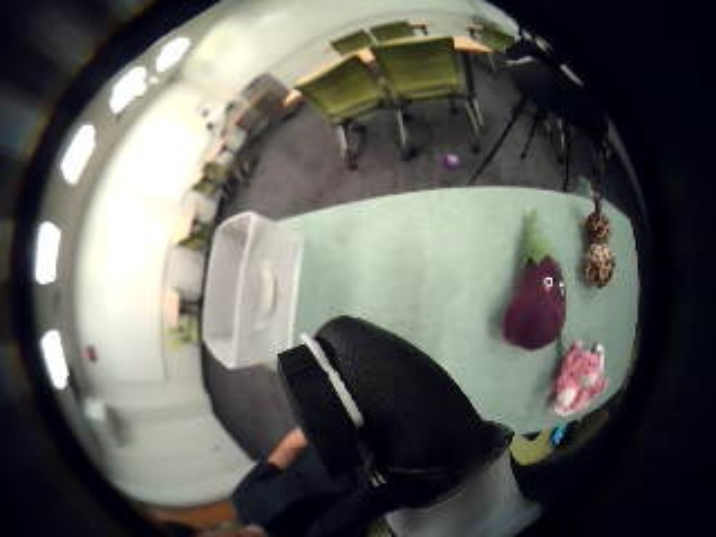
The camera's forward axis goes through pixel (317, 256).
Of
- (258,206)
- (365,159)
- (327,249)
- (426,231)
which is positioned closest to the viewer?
(426,231)

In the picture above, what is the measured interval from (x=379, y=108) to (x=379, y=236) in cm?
103.7

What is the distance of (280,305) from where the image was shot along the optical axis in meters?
0.39

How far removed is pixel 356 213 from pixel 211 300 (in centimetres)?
47.8

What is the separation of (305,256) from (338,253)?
0.10 metres

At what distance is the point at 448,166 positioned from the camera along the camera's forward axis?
0.82 m

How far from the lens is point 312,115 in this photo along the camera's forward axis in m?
1.82

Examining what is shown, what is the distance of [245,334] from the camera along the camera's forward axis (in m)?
0.32

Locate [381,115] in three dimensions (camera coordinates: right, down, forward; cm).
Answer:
(56.1, -126.0, 120.7)

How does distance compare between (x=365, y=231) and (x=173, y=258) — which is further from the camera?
(x=173, y=258)

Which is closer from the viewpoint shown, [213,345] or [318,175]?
[213,345]

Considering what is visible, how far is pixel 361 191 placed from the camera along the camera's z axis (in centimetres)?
121.1

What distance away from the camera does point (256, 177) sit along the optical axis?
7.180 ft

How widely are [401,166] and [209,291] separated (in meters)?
1.30

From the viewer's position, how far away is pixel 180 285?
7.024 ft

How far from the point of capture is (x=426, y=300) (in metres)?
0.28

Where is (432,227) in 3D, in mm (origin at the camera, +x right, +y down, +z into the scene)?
(219, -57, 292)

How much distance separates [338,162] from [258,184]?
1206 millimetres

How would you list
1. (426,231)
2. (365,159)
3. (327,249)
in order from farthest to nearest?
(365,159)
(327,249)
(426,231)

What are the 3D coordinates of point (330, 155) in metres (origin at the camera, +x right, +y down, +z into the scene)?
(0.111, -0.950, 1.478)

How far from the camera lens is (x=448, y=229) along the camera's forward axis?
27.6 centimetres

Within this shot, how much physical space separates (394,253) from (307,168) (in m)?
1.58
